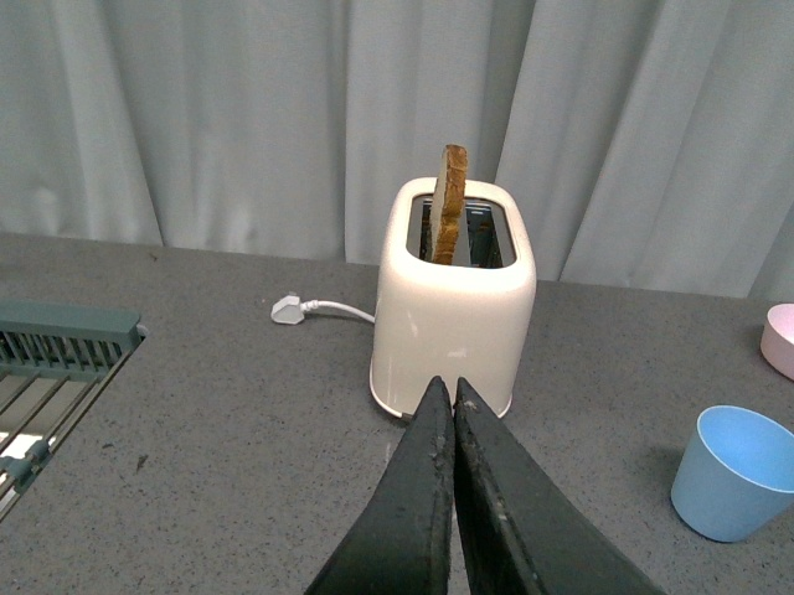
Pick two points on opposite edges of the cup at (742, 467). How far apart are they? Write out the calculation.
Actual size ≈ 10.3 cm
Edges: (714, 540), (763, 415)
Size in pixels = √((763 - 714)² + (540 - 415)²) = 134 px
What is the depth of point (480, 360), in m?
0.408
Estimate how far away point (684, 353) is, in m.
0.580
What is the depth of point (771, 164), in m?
0.585
